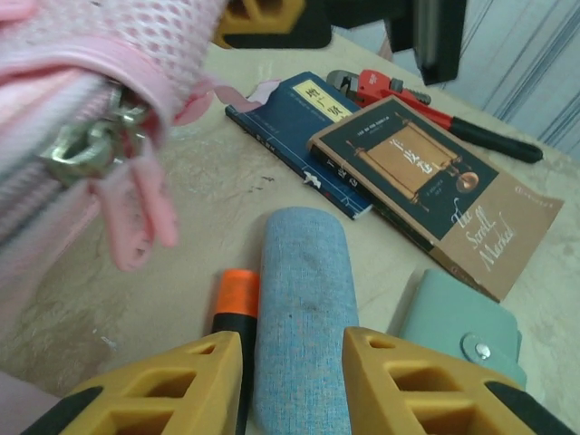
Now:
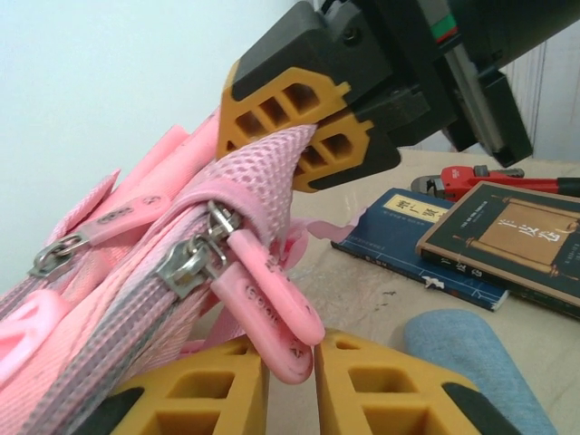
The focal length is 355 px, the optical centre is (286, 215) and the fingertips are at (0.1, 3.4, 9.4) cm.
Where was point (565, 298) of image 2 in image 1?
[412, 224]
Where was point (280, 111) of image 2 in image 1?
out of view
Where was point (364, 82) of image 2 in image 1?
out of view
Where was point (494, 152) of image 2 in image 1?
[423, 65]
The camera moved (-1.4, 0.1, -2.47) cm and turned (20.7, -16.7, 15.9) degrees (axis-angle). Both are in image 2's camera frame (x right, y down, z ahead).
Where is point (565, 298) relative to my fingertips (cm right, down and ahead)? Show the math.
In image 1: (412, 224)
Lens distortion: small, but the point shifts too little to triangulate reliably
Depth ≈ 26.1 cm
Right of the camera ≈ 20.8 cm
Down from the camera ≈ 6.2 cm
From the fingertips = (right, down, depth) - fingertips = (20.8, 6.2, 26.1) - (0.1, 3.4, 9.4) = (20.7, 2.8, 16.7) cm
Between the fingers? no
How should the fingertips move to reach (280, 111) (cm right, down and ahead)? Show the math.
In image 1: out of view, so can't triangulate
Depth ≈ 12.1 cm
Right of the camera = (x - centre x) * depth / focal length = (280 - 286) * 12.1 / 355 = -0.2 cm
Down from the camera = (y - centre y) * depth / focal length = (111 - 215) * 12.1 / 355 = -3.5 cm
From the fingertips = (right, down, depth) - fingertips = (-0.2, -3.5, 12.1) - (0.1, 3.4, 9.4) = (-0.3, -6.9, 2.7) cm
Between the fingers? no
